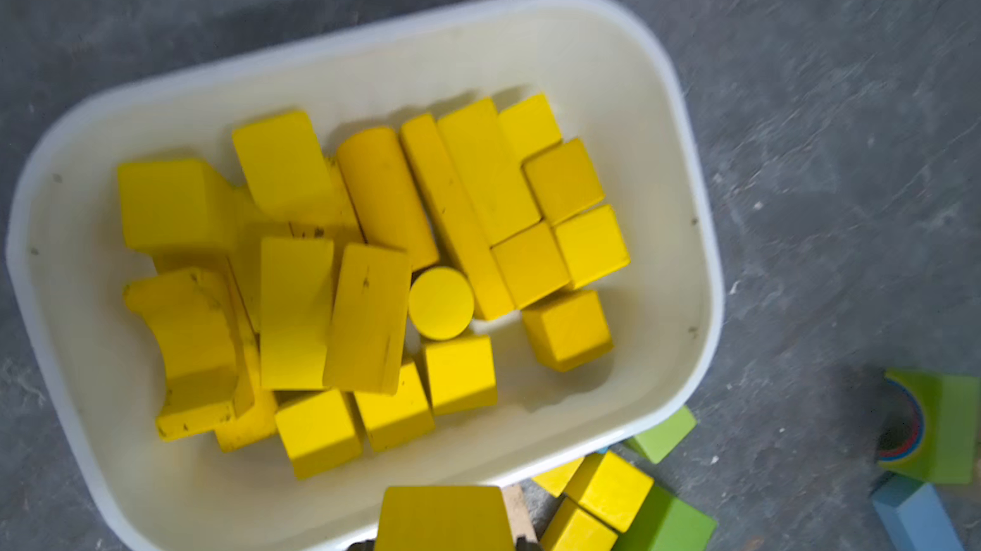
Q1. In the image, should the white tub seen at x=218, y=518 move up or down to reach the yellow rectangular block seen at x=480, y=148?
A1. up

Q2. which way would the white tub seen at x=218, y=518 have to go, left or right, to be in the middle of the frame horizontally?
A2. right

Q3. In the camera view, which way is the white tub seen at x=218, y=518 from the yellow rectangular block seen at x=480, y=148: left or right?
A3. left

